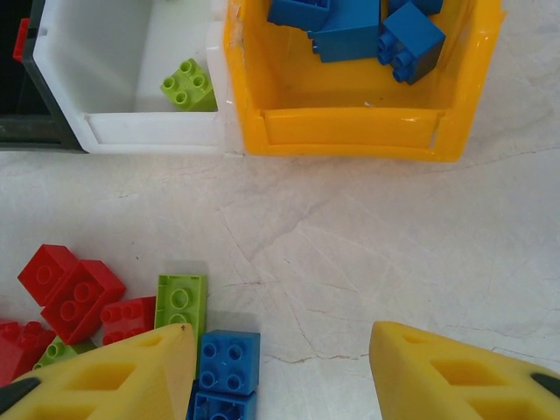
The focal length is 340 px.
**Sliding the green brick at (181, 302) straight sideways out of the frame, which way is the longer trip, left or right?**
right

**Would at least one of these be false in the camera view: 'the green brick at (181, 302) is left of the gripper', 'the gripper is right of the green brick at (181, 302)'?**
no

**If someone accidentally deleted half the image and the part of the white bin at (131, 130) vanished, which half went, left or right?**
left

